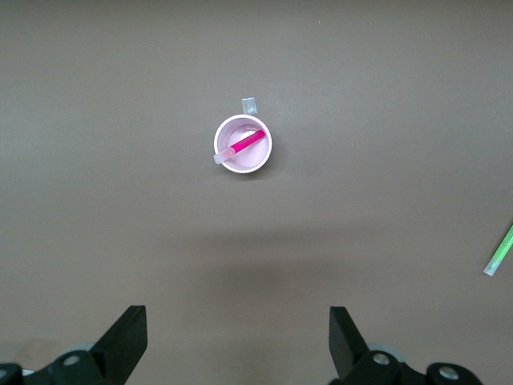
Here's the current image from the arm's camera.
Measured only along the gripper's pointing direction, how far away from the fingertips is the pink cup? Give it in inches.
16

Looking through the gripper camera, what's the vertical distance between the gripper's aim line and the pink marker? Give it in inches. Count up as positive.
+4

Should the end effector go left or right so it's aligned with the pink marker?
left

